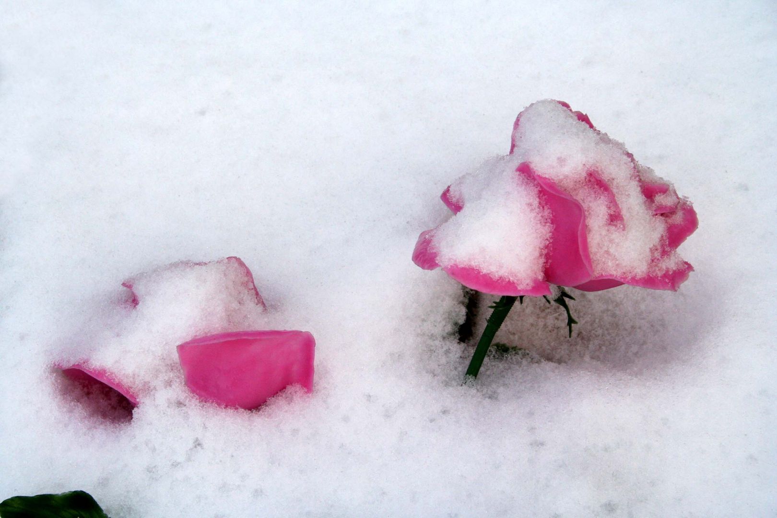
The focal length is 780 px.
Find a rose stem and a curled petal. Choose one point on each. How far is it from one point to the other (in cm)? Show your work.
Rose stem: at (488, 334), depth ≈ 26.0 cm
Curled petal: at (248, 365), depth ≈ 23.8 cm
Difference in the image plane ≈ 7.7 cm
Depth difference = 26.0 - 23.8 = 2.2 cm
Straight-line distance = √(difference in the image plane² + depth difference²) = √(7.7² + 2.2²) = 8.0 cm
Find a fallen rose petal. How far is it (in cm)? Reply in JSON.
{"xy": [97, 378], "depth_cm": 25.2}
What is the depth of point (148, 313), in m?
0.265
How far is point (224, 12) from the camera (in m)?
0.367
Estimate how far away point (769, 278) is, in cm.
27.8
